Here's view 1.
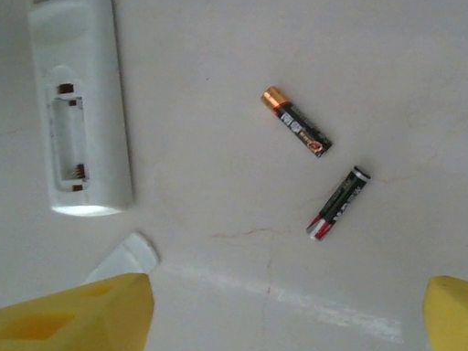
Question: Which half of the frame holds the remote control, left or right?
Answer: left

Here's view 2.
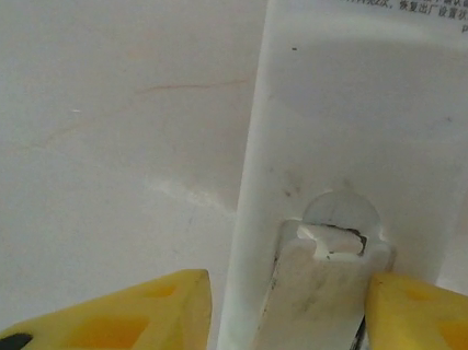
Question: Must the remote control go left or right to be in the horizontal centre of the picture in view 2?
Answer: left

